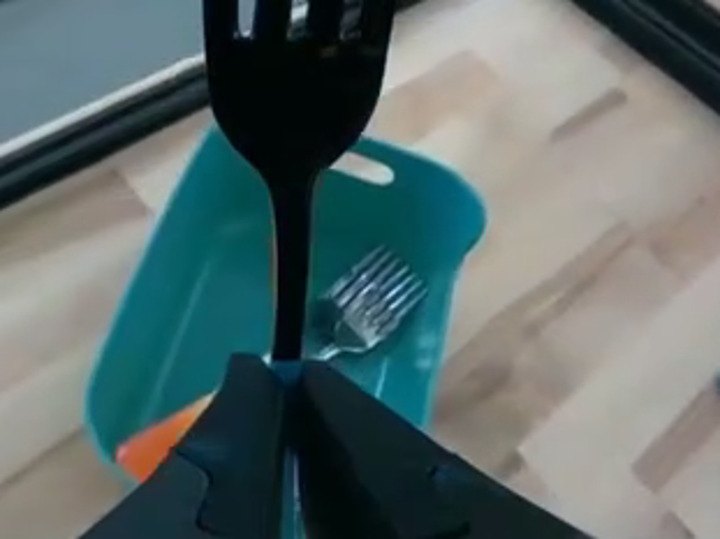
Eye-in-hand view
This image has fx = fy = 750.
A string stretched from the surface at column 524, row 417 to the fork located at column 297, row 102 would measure fourteen inches.
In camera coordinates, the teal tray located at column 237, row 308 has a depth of sixteen inches.
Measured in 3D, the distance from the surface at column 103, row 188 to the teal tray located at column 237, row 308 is four inches.
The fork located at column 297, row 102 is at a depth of four inches.
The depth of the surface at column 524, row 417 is seventeen inches.
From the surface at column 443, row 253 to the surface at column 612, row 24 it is thirteen inches.
